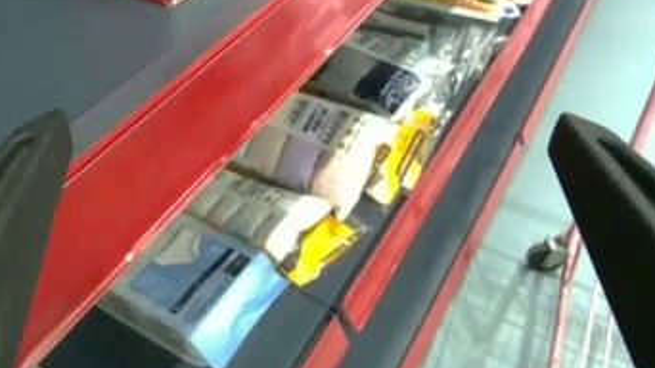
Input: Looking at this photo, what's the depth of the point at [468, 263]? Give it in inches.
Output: 49.5 inches
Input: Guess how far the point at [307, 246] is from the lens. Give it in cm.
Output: 70.4 centimeters
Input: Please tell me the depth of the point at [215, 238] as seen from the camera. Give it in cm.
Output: 67.1 centimeters
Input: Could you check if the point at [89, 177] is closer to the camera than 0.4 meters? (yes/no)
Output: Yes
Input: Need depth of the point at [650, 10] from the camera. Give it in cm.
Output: 212.6 centimeters
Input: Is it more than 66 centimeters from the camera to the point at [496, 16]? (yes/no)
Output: Yes
